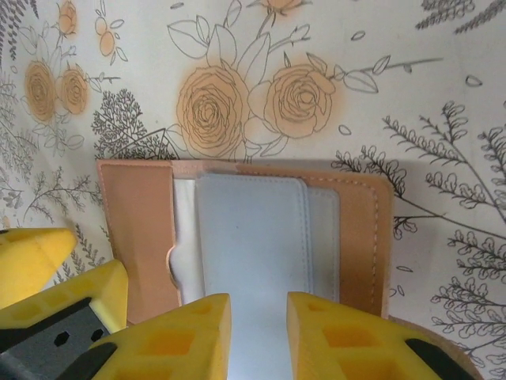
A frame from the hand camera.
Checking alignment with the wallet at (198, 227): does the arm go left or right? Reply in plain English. Left, I think.
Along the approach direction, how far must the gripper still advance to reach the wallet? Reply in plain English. That'd be 44 millimeters.
